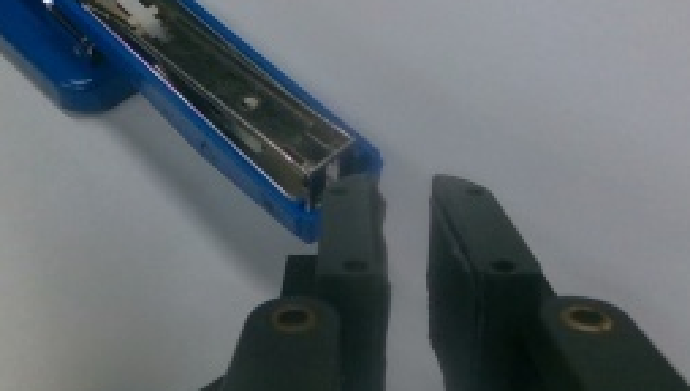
1. Judge whether the stapler seen at <115, 36> lies more than 220 millimetres away from the camera. Answer yes or no.
No.
2. Which is nearer to the camera, would you say: the spot at pixel <175, 272> or the spot at pixel <647, 6>?
The spot at pixel <175, 272>.
3. Please compare the spot at pixel <126, 232> and the spot at pixel <479, 99> and say which is nearer to the camera.
The spot at pixel <126, 232>.
4. If I'm looking through this camera, how far away is the spot at pixel <142, 272>? Say it as you would aloud.
One hundred forty-eight millimetres.
5. What's the distance from my viewpoint to the spot at pixel <248, 362>? Say it as you would aloud.
Sixty-four millimetres.
